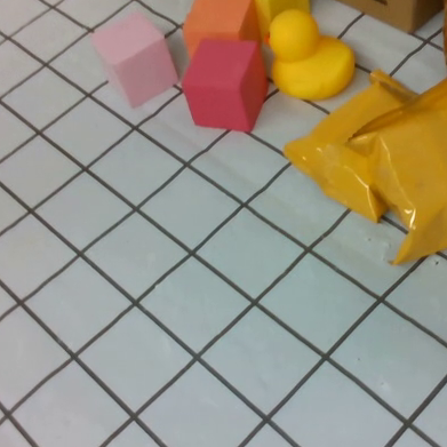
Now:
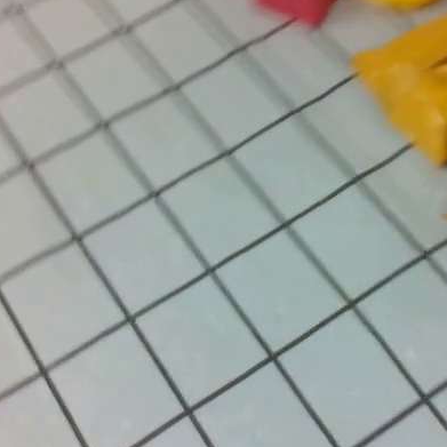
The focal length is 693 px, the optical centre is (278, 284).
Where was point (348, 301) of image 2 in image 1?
[322, 355]
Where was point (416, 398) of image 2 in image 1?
[400, 425]
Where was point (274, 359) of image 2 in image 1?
[268, 421]
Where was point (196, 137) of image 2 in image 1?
[162, 246]
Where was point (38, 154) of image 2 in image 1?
[27, 294]
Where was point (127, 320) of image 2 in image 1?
[132, 418]
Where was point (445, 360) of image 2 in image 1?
[418, 386]
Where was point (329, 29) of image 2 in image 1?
[261, 130]
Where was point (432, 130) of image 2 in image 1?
[361, 194]
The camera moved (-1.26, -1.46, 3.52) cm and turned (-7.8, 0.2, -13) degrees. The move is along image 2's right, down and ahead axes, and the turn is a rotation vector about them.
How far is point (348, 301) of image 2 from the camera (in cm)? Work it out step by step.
In image 1: (322, 355)
Lens distortion: small
Corrected for the turn = (322, 355) rotated by (7.8, -0.2, 13) degrees = (313, 269)
Shift in x = 313 - 348 = -35 px
Pixels from centre = 313 - 278 = 35 px
Depth = (focal length * move right - pixels from centre * move ahead) / shift = (693 * (-1.26) - 35 * 3.52) / (-35) = (-873.18 - 123.2) / (-35) = -996.38 / (-35) = 28.5 cm
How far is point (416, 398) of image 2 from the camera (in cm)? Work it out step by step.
In image 1: (400, 425)
Lens distortion: small
Corrected for the turn = (400, 425) rotated by (7.8, -0.2, 13) degrees = (371, 352)
Shift in y = 352 - 398 = -46 px
Pixels from centre = 352 - 284 = 68 px
Depth = (focal length * move down - pixels from centre * move ahead) / shift = (693 * (-1.46) - 68 * 3.52) / (-46) = (-1011.78 - 239.36) / (-46) = -1251.14 / (-46) = 27.2 cm
